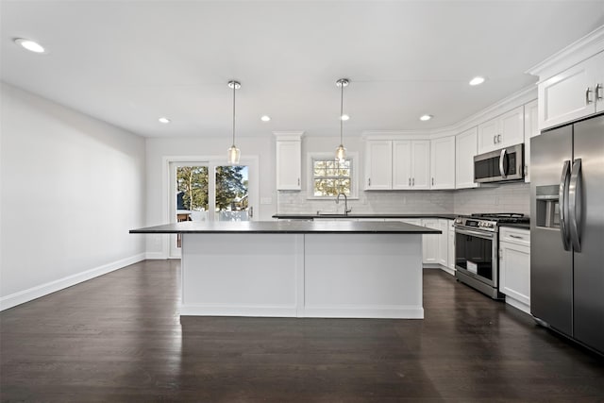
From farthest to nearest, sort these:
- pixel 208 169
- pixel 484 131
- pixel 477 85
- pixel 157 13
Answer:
pixel 208 169 → pixel 484 131 → pixel 477 85 → pixel 157 13

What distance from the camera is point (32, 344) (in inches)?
94.1

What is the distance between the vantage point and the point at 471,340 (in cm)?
246

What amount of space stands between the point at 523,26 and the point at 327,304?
280 centimetres

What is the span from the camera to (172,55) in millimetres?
2580

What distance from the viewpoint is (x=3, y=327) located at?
2.70 meters

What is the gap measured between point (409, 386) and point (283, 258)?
5.11 feet

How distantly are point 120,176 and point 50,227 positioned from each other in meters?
1.61

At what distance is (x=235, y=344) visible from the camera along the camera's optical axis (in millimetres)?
2387

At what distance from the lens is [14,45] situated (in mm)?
2443

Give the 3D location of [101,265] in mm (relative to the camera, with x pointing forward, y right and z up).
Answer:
(4668, -3155, -1010)

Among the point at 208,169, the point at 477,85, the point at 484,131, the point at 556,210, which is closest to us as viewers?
the point at 556,210

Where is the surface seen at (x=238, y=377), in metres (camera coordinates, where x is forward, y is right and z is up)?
(1.95, -0.42, -1.15)

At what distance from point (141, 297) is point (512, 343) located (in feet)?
12.5

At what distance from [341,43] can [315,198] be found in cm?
355

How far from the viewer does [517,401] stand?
5.60 ft

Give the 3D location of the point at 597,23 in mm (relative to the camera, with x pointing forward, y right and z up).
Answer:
(2129, 2123, 1280)

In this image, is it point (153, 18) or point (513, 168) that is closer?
point (153, 18)

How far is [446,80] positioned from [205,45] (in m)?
2.42

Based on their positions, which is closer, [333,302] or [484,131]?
[333,302]

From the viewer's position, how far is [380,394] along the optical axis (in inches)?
69.4

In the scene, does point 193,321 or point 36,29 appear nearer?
point 36,29

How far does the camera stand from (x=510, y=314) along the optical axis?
3.04 meters
